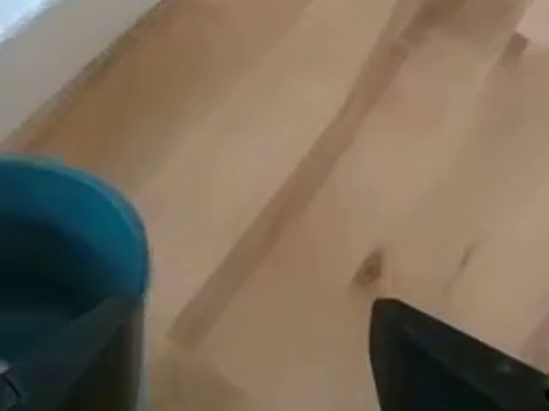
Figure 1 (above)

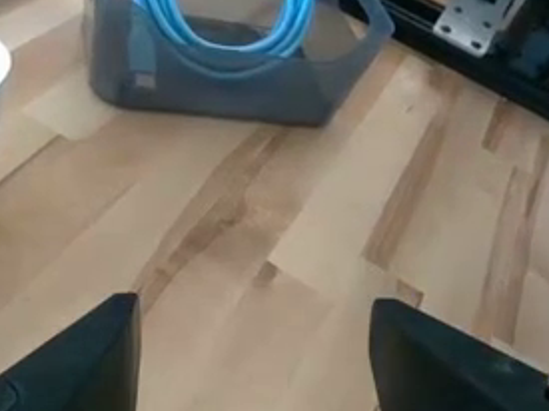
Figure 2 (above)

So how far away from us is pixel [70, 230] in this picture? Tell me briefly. The depth of pixel [70, 230] is 0.338 metres.
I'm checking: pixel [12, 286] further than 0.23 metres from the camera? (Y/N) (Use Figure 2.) Y
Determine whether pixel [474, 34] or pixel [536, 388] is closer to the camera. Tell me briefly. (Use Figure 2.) In the comparison between pixel [474, 34] and pixel [536, 388], the closer to the camera is pixel [536, 388].
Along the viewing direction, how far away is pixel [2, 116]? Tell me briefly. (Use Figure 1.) Relative to the camera, pixel [2, 116] sits at a depth of 0.241 metres.
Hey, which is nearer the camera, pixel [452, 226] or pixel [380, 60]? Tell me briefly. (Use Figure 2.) Looking at pixel [452, 226] and pixel [380, 60], what sits nearer the lens is pixel [452, 226].
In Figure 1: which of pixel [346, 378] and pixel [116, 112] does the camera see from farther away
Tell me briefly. Depth comparison of pixel [346, 378] and pixel [116, 112]: the farther is pixel [116, 112].
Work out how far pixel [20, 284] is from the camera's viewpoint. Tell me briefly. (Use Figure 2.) Pixel [20, 284] is at a depth of 0.304 metres.
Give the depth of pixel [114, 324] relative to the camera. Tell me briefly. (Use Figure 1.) Pixel [114, 324] has a depth from the camera of 0.090 metres.
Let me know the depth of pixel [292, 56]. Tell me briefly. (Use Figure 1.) From where the picture was taken, pixel [292, 56] is about 0.305 metres away.
